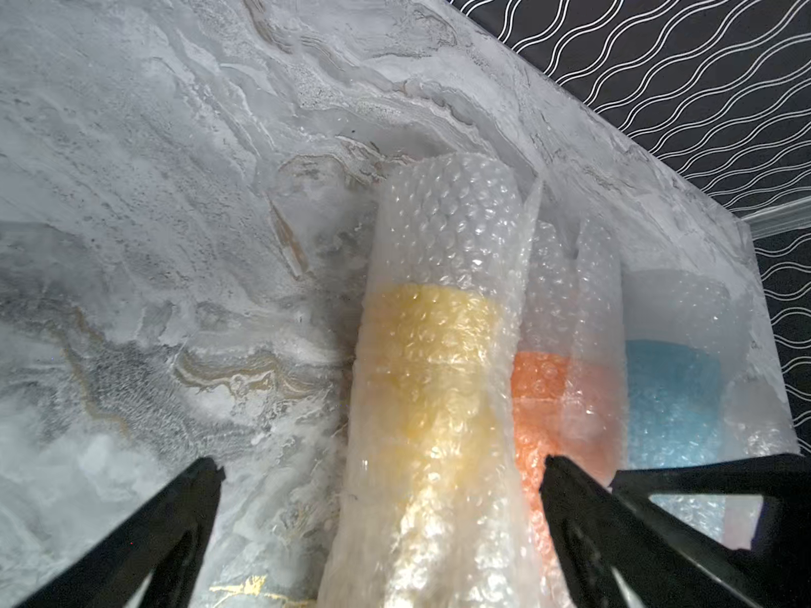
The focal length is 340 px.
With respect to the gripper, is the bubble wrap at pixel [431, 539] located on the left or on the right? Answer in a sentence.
To line up with the bubble wrap at pixel [431, 539], the gripper must shift right.
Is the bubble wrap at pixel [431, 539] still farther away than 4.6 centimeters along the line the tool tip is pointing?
No
